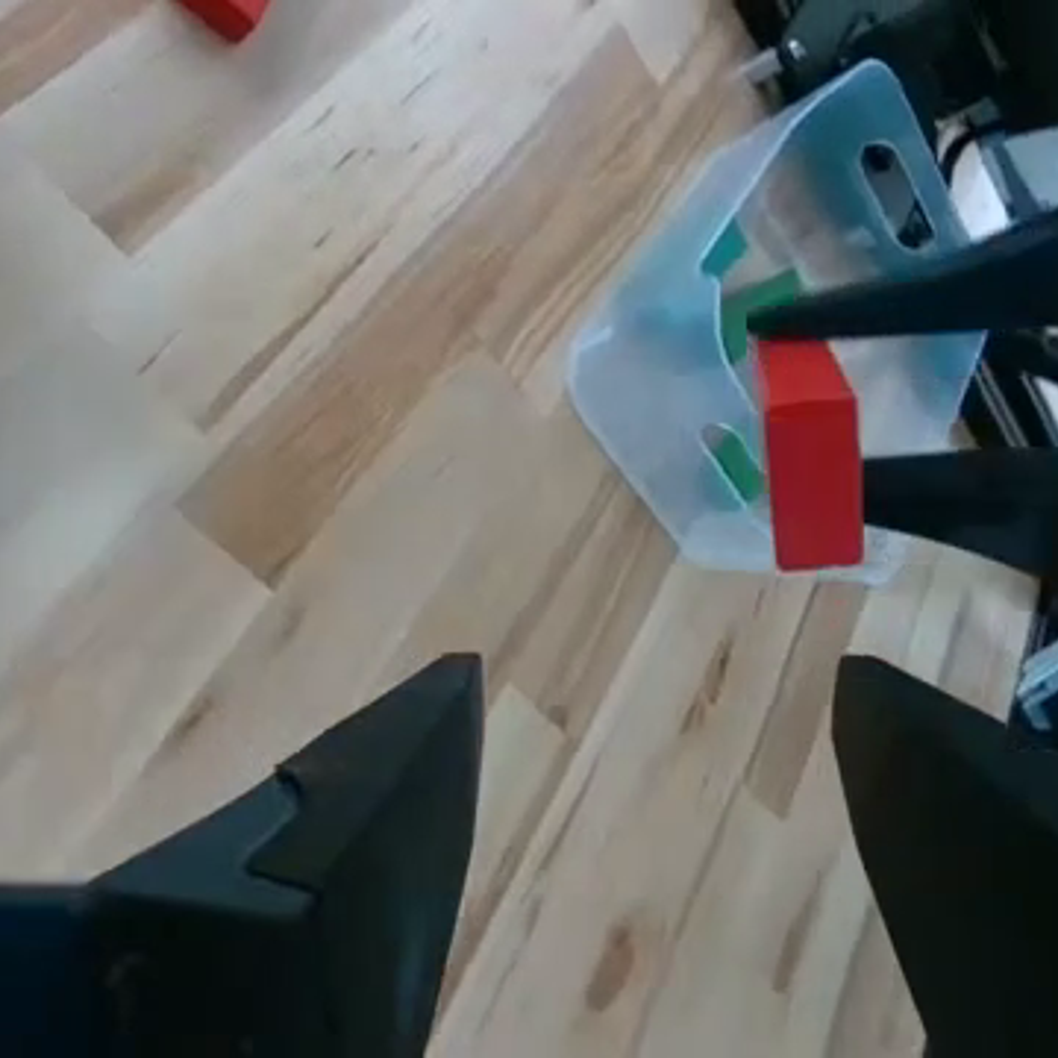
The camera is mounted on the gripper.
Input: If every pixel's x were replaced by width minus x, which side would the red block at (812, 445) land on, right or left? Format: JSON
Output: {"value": "left"}
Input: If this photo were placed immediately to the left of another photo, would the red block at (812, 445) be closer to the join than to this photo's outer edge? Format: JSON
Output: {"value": "yes"}
